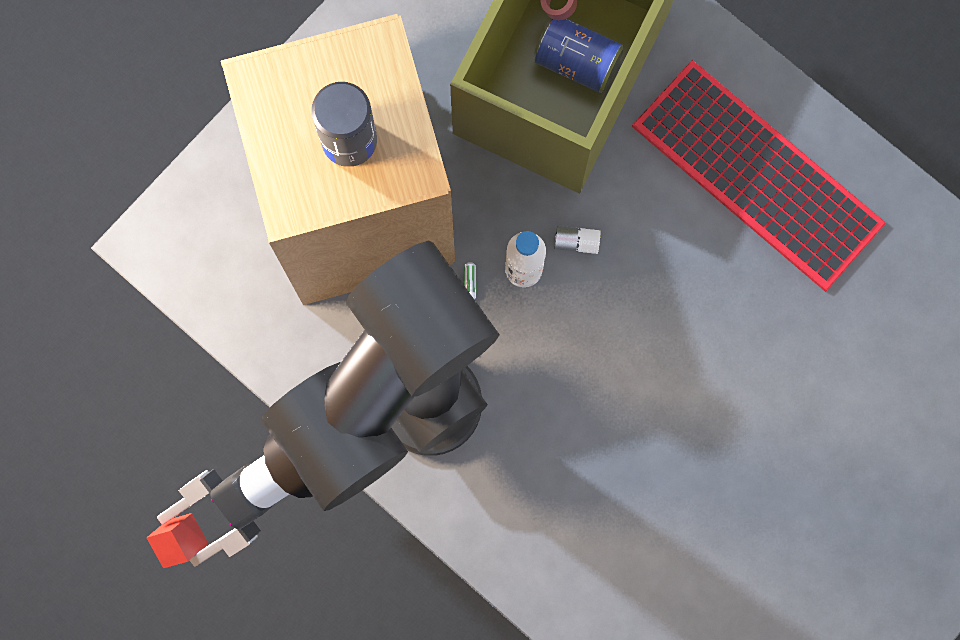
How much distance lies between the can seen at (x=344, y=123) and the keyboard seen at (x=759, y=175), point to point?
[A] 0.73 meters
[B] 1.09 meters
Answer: [A]
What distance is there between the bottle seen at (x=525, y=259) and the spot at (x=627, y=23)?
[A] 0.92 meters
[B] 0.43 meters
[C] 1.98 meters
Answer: [B]
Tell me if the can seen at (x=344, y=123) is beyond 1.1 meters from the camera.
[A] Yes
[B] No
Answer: [A]
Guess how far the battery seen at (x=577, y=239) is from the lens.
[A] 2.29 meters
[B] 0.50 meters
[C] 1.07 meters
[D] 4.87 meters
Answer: [A]
